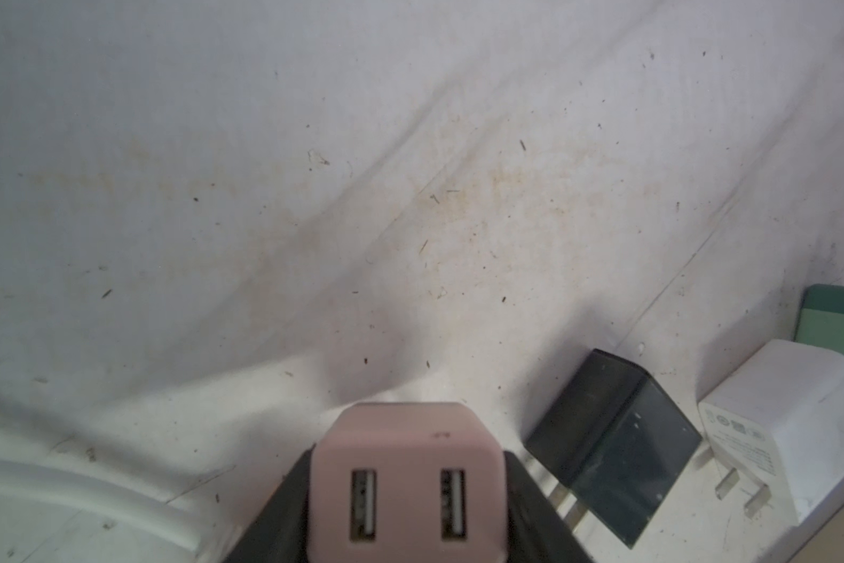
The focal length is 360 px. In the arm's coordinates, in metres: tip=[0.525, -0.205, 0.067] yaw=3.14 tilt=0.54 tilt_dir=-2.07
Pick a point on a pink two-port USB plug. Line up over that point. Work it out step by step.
Pink two-port USB plug: at (409, 506)
Going straight down, the gripper lands at: (414, 472)
Gap right in the picture ~ -0.008 m
Gap up in the picture ~ 0.008 m (measured parallel to the ground, though from here the point appears below the landing spot)
Picture right, in the arm's axes = (cos(yaw), sin(yaw)) = (cos(3.14), sin(3.14)) = (-1.000, 0.002)
Picture up, in the arm's axes = (-sin(yaw), cos(yaw)) = (-0.002, -1.000)
Move = gap right * picture right + gap up * picture up = -0.008 * (-1.000, 0.002) + 0.008 * (-0.002, -1.000) = (0.008, -0.008) m
New position = tip + move = (0.525, -0.205) + (0.008, -0.008) = (0.533, -0.213) m
Distance to move = sqrt(0.008**2 + (-0.008)**2) = 0.011 m
Lined up to begin with (within 0.02 m)? 0.011 < 0.02, so yes
